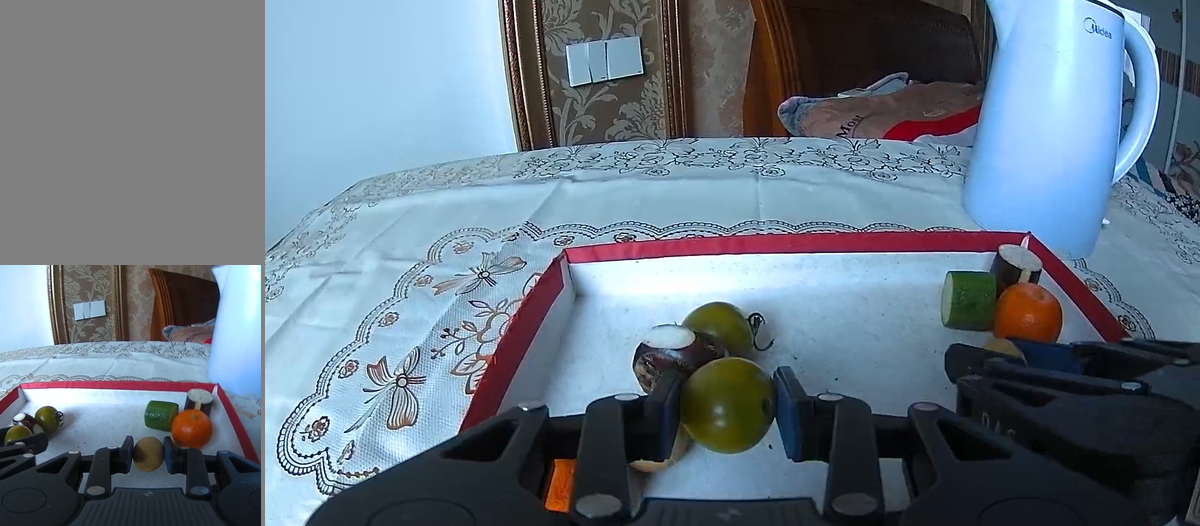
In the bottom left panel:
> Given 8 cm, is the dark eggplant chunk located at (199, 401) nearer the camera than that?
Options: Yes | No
No
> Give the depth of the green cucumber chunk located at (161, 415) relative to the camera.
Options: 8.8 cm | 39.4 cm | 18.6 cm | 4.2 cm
18.6 cm
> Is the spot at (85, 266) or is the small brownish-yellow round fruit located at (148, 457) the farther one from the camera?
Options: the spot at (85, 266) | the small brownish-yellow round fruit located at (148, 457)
the spot at (85, 266)
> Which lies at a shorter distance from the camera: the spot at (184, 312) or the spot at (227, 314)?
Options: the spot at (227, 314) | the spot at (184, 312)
the spot at (227, 314)
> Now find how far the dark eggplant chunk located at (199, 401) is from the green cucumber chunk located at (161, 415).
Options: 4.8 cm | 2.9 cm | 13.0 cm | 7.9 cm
4.8 cm
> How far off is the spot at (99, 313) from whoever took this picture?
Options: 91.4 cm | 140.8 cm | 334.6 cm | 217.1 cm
91.4 cm
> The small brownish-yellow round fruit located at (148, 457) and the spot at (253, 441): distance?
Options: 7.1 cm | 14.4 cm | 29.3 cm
14.4 cm
